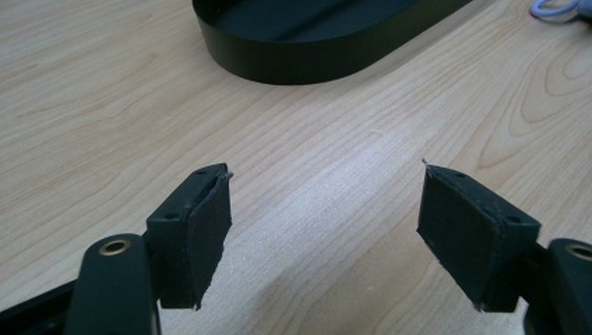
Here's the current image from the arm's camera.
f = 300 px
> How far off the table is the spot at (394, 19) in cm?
Its height is 2.3 cm.
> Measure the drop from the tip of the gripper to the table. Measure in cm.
The tips are 3.1 cm up.
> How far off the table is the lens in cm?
The camera is at 12.8 cm.
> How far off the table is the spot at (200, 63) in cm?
It's 0.0 cm up.
